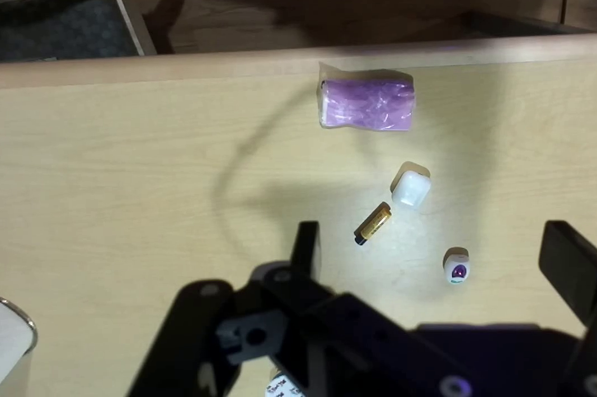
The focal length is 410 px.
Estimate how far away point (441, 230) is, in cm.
61.8
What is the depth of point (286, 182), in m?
0.574
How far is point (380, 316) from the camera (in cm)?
9.2
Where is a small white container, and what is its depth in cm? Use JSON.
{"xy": [412, 189], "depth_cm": 56.2}
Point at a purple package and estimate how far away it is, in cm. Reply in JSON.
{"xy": [369, 104], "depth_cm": 49.4}
